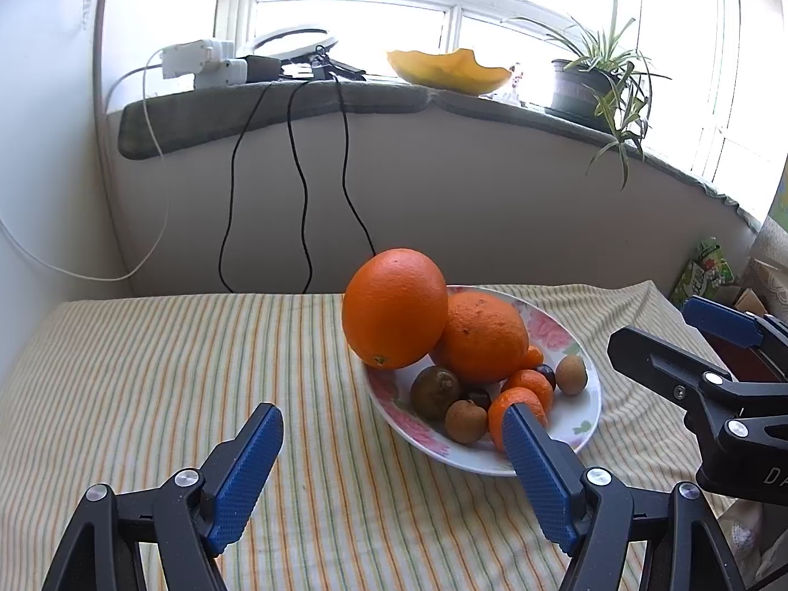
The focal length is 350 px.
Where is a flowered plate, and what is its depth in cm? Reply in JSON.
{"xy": [572, 417], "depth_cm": 20.7}
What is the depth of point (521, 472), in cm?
9.2
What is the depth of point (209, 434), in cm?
19.3
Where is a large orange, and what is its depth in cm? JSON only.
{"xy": [394, 300], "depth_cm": 18.4}
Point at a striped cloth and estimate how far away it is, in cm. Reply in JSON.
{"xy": [404, 556], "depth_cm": 15.1}
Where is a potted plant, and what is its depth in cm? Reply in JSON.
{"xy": [600, 87], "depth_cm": 35.6}
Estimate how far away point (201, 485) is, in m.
0.066
